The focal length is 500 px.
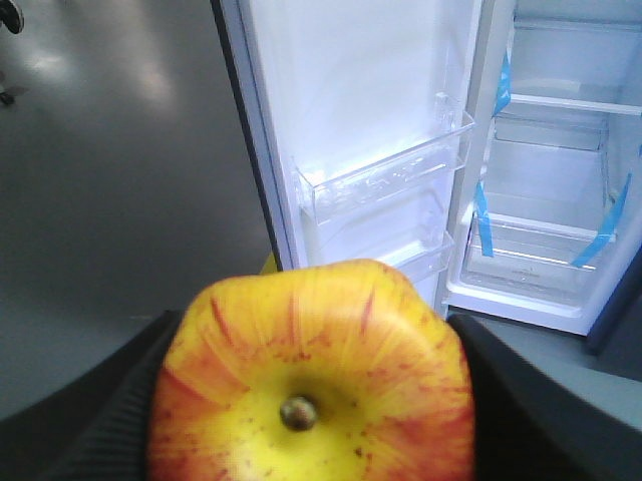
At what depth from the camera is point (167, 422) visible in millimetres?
89

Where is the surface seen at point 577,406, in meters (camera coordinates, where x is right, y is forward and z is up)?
(0.040, 0.078, -0.029)

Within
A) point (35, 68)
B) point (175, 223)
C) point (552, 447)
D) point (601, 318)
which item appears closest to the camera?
point (552, 447)

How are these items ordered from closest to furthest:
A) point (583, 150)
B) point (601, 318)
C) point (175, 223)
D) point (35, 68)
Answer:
point (601, 318), point (583, 150), point (175, 223), point (35, 68)

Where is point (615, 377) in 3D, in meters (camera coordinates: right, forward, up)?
(0.728, 1.227, -0.379)

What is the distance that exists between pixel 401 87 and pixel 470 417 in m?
0.693

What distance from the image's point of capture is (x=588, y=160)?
4.308 feet

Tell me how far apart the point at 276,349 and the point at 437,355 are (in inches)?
1.16

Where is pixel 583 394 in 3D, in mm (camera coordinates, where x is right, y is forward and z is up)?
(640, 1210, -415)

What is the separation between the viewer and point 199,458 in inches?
3.41

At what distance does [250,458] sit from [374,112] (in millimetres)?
692

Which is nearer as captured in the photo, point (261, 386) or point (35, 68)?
point (261, 386)

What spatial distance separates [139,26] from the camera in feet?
9.267

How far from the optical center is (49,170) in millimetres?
2007

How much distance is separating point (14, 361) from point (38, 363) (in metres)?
0.077

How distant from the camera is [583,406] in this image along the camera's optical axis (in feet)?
0.260

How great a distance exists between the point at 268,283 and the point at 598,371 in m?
1.391

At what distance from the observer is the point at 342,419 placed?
3.55 inches

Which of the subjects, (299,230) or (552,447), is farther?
(299,230)

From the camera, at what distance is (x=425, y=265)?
1.019 meters

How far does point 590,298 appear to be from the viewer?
3.914ft

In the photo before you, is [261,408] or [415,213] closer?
[261,408]

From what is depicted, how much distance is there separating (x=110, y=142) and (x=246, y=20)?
1749 millimetres
